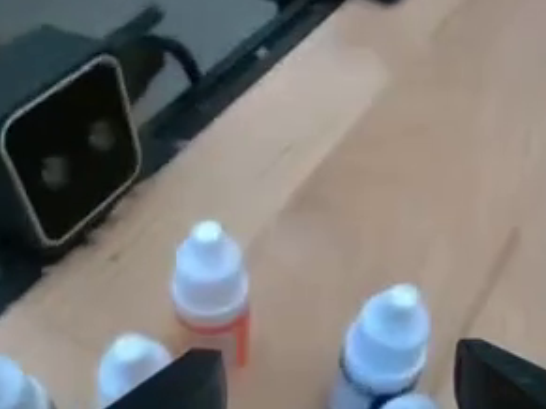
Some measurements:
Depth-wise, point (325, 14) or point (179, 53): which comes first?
point (179, 53)
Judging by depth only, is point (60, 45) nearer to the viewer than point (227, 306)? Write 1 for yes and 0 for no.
0
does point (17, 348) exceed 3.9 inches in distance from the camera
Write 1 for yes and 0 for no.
1
